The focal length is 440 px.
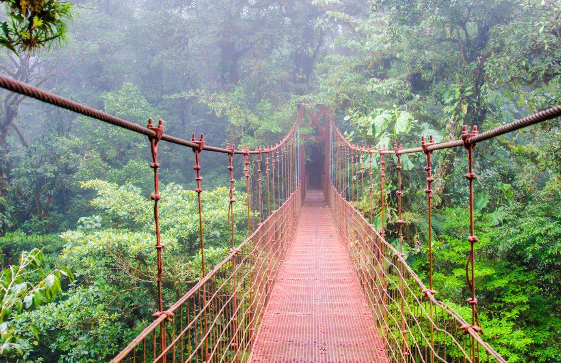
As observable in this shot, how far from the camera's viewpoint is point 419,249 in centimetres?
534

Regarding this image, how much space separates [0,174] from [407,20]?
29.5 ft

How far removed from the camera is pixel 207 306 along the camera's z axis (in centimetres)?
168

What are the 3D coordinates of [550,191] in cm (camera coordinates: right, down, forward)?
(337, 12, 530)

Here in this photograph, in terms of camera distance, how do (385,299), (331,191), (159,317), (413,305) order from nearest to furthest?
1. (159,317)
2. (385,299)
3. (413,305)
4. (331,191)

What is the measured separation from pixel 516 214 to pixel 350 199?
3.28 meters

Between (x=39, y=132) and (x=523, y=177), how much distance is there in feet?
46.1

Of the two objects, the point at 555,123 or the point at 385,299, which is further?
the point at 555,123

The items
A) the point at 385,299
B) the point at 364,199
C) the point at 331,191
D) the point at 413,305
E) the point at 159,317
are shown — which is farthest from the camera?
the point at 331,191

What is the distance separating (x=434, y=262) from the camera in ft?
18.1

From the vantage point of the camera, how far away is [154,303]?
21.7 feet

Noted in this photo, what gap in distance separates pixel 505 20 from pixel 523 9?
905 millimetres

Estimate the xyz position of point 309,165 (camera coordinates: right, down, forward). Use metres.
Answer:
(1.09, -0.56, 15.98)

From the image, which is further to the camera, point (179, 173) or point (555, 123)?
point (179, 173)

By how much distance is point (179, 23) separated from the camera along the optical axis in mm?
13479

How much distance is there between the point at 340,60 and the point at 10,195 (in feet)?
25.0

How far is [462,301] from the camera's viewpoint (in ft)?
16.7

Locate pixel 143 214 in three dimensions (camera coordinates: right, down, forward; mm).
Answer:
(-2117, 521, 7111)

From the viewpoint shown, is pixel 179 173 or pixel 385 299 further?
pixel 179 173

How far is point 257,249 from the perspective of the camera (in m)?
3.34

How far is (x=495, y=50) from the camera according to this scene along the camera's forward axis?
20.4 feet

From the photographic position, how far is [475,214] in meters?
5.51

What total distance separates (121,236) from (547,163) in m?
5.22
